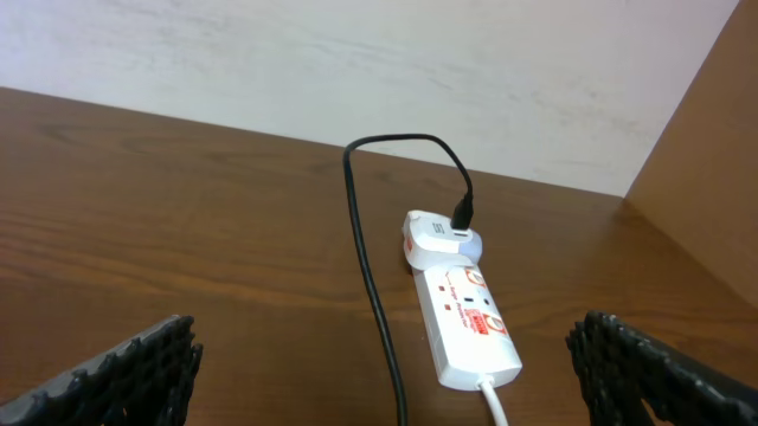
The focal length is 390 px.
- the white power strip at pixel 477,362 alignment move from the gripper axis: 7.4 cm right, 14.7 cm down.
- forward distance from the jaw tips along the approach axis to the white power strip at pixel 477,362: 13.9 cm.
